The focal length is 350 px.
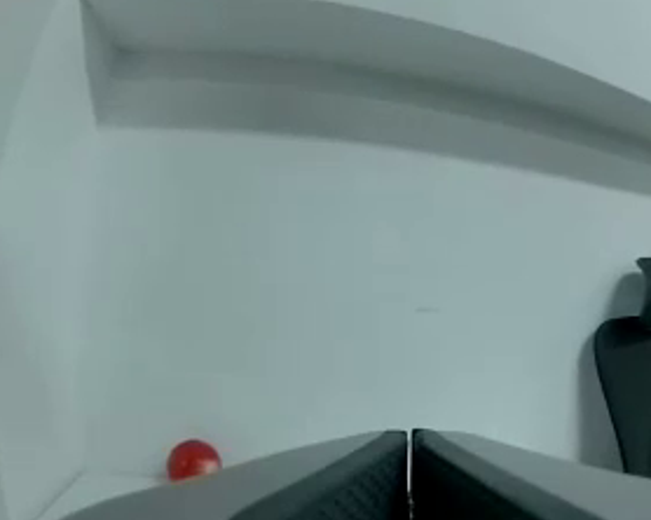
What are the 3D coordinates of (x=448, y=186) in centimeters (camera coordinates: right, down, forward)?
(23.2, -14.5, 64.3)

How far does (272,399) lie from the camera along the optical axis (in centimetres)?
58.0

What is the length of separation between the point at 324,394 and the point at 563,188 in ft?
2.19

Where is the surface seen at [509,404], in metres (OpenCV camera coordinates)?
(0.355, 0.293, 0.609)

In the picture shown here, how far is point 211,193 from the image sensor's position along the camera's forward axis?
60.6cm

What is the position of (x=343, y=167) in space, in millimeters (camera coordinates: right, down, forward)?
(28, -167, 629)

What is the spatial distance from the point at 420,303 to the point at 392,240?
126 millimetres

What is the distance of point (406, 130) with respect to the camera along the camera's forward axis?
64.7 centimetres

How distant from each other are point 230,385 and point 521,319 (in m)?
0.56

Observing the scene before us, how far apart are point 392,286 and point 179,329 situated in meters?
0.37

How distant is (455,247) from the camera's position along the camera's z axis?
0.63 meters

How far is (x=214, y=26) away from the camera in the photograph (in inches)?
21.72

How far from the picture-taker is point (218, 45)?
0.60 meters

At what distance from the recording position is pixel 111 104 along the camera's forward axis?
1.983ft

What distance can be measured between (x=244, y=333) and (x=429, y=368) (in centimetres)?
32.9

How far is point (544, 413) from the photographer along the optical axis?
2.011ft

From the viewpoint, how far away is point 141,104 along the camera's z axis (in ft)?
2.00

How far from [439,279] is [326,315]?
0.21 meters

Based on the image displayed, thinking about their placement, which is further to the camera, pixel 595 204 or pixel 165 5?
pixel 595 204
